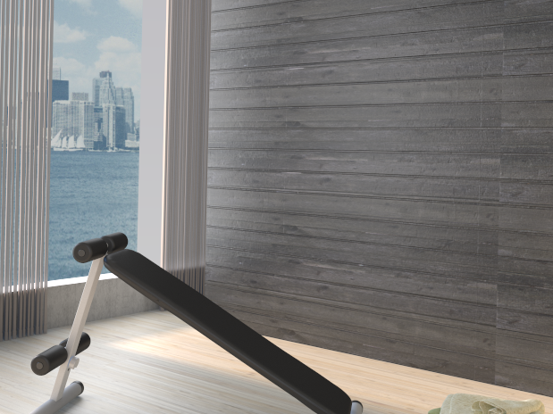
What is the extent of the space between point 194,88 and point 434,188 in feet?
7.25

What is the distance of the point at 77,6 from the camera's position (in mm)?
32820

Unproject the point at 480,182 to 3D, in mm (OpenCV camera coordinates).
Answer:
(1014, -123, 3952)

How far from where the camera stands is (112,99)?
110ft

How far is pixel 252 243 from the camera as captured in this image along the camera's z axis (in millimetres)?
4915

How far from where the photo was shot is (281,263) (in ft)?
15.7

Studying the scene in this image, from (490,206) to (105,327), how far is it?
98.7 inches

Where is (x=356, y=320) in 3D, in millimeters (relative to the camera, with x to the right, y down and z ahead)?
(442, 631, 4454)

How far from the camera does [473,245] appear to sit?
3.99 metres

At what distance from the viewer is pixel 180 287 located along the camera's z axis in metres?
3.32

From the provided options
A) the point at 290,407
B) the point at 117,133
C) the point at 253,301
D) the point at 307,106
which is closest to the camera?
the point at 290,407

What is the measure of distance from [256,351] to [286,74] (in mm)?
2061

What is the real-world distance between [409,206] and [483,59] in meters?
0.85

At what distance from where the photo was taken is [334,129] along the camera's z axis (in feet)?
14.7

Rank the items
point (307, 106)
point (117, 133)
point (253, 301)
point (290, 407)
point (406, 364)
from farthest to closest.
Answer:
point (117, 133)
point (253, 301)
point (307, 106)
point (406, 364)
point (290, 407)

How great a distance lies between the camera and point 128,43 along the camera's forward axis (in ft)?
111

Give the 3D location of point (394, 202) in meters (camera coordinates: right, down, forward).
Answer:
(0.63, -0.02, 4.27)

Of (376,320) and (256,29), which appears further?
(256,29)

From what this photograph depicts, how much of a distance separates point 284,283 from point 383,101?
4.12ft

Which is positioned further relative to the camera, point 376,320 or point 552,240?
point 376,320

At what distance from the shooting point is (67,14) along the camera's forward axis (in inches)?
1288

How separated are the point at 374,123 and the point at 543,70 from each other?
3.15ft

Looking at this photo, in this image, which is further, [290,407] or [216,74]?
[216,74]
